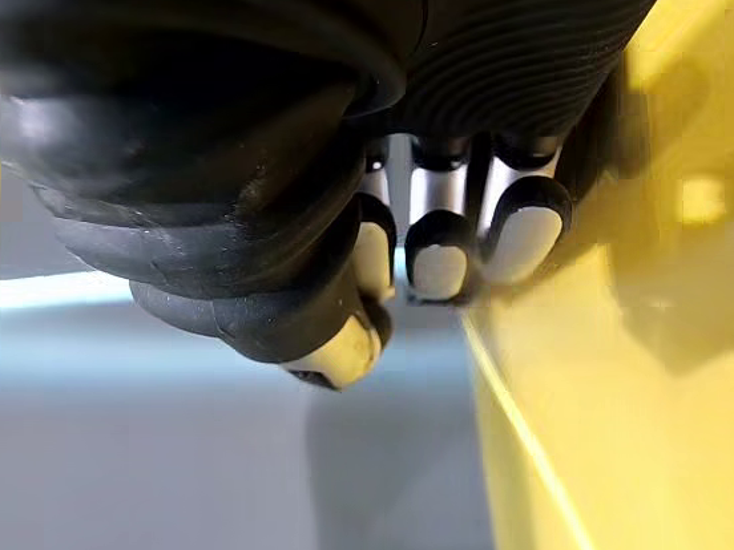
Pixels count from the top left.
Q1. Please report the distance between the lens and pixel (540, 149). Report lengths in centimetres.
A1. About 9.8 centimetres.

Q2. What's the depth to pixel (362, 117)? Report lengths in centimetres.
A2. It's roughly 7.6 centimetres from the lens.

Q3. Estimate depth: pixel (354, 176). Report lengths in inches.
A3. 2.6 inches.

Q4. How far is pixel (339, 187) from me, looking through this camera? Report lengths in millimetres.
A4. Approximately 64 millimetres.

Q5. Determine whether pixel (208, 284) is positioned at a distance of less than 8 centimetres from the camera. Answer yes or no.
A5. yes

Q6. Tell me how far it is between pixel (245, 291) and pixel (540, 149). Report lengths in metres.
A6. 0.077 metres or so.

